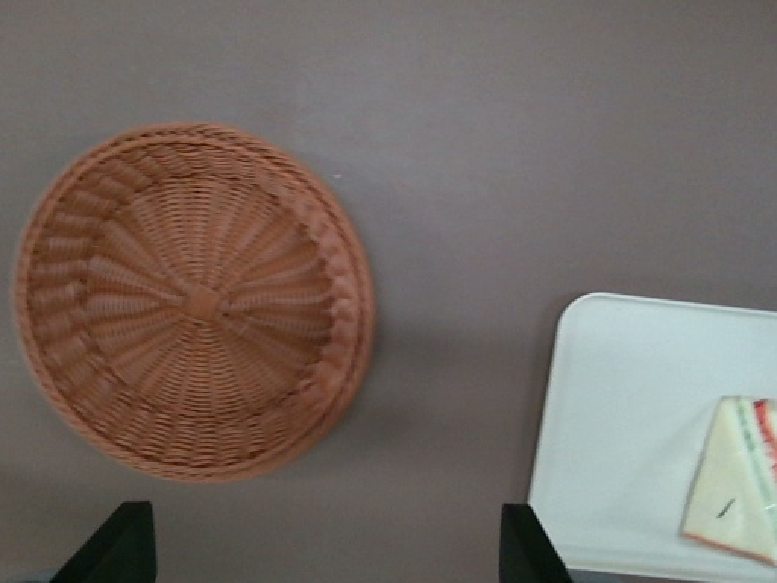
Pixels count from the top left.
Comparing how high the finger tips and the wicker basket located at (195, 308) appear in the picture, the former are lower.
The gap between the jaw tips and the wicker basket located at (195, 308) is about 38.1 centimetres.
